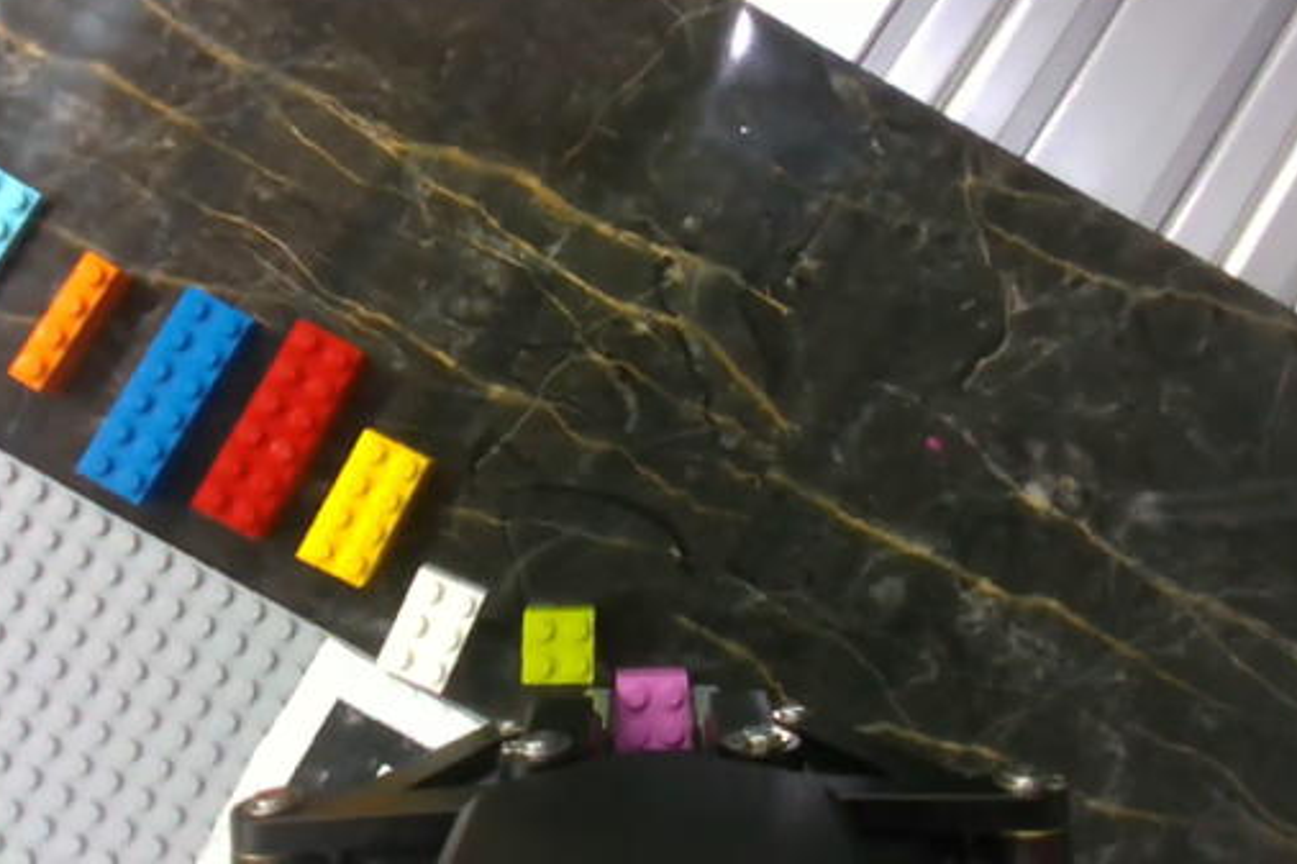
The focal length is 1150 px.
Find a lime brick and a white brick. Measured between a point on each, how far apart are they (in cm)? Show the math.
Lime brick: pixel (557, 644), depth ≈ 26.3 cm
White brick: pixel (434, 626), depth ≈ 26.2 cm
Offset across the image ≈ 2.8 cm
Depth offset = 26.3 - 26.2 = 0.1 cm
Distance = sqrt(offset across the image^2 + depth offset^2) = sqrt(2.8^2 + 0.1^2) = 2.8 cm
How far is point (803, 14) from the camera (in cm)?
28.6
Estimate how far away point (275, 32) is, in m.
0.28
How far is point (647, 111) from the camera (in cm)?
28.1
